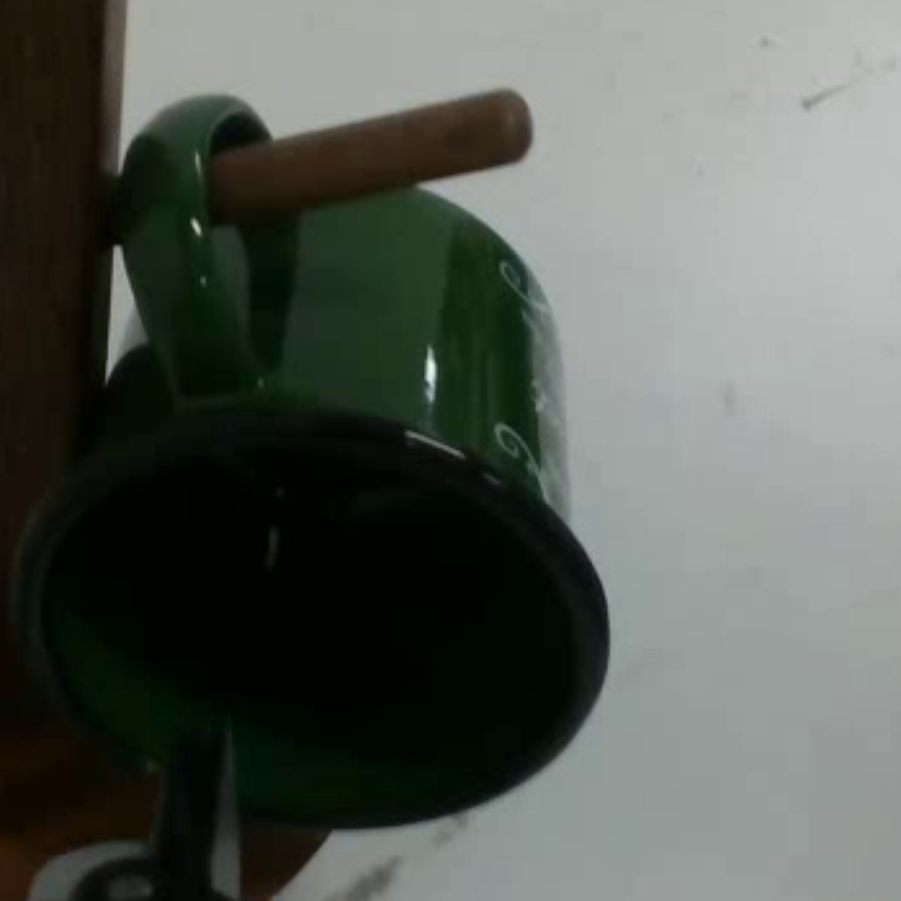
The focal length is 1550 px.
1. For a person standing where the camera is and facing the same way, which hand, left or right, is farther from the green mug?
Right.
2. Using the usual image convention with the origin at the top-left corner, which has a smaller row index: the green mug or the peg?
The peg.
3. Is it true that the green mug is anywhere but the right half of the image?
Yes.
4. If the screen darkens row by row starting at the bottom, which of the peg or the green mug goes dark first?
The green mug.
